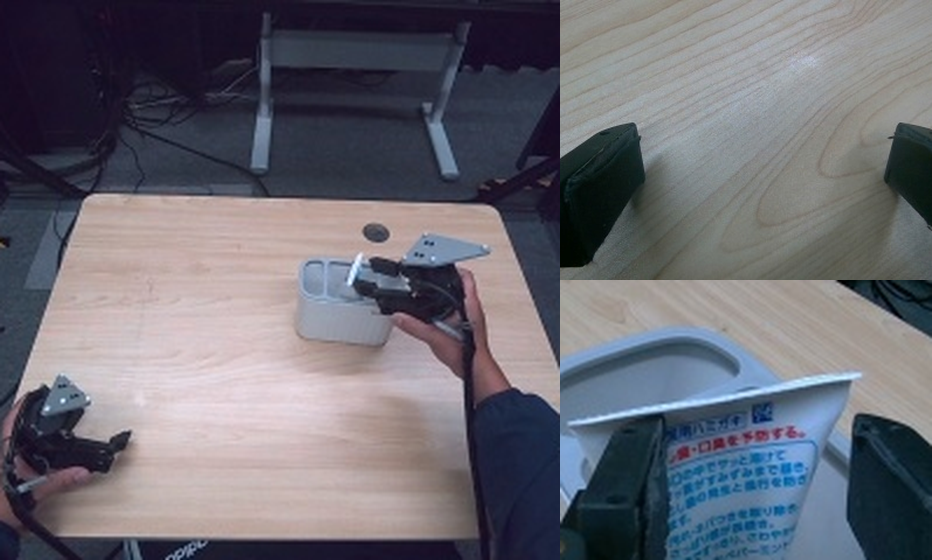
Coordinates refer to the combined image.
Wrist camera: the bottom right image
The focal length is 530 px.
### How far into the scene is point (801, 285), counting from the camera (centimeters)? A rough figure will do.
~44 centimetres

### From where the camera sits, does the grey cup @ (602, 371) lie nearer than the white toothpaste tube @ (736, 502)? Reply YES or NO.
NO

### I want to know how far point (716, 432) is from the camera. (in centimeters) A rough figure will do.
~10 centimetres

### Tell which is farther away: point (568, 327) or point (714, 420).
point (568, 327)

### distance from camera to point (614, 485) (centimeters)? A rough figure will do.
~7 centimetres

